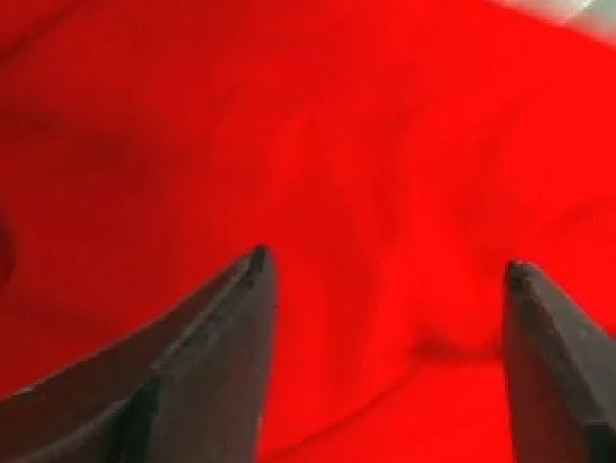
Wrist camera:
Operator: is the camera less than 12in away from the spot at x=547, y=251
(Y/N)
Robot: N.
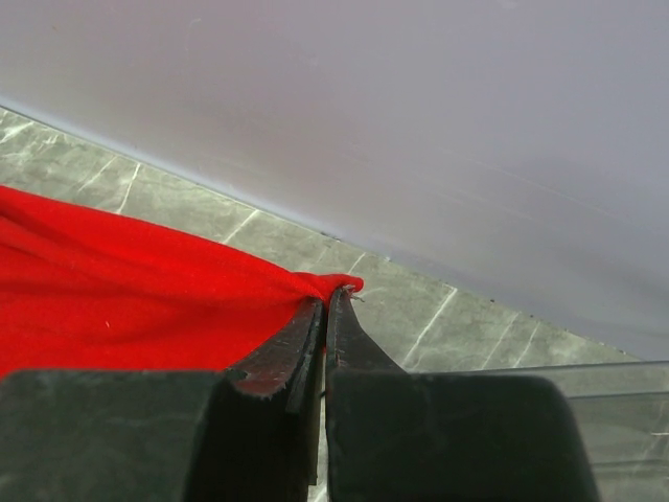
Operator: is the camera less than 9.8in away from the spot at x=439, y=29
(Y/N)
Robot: Y.
